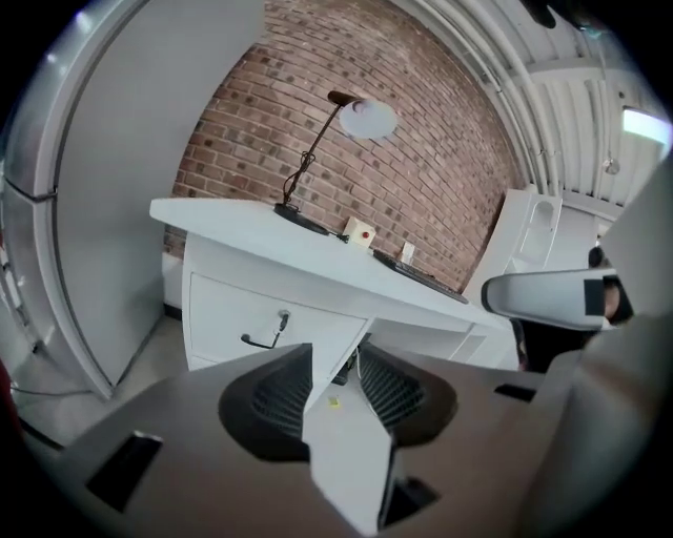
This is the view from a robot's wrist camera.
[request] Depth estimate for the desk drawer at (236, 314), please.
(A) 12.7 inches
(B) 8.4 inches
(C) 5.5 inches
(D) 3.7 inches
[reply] B
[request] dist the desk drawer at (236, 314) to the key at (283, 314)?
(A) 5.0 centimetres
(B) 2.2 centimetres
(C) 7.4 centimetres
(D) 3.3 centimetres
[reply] C
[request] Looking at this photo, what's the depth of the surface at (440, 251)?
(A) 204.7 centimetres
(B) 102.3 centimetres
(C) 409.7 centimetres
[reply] B
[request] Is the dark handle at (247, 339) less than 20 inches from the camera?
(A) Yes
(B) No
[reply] A
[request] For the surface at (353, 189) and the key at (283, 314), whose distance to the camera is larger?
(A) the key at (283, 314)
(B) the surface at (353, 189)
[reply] B
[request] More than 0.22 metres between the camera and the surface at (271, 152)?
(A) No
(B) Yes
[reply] B
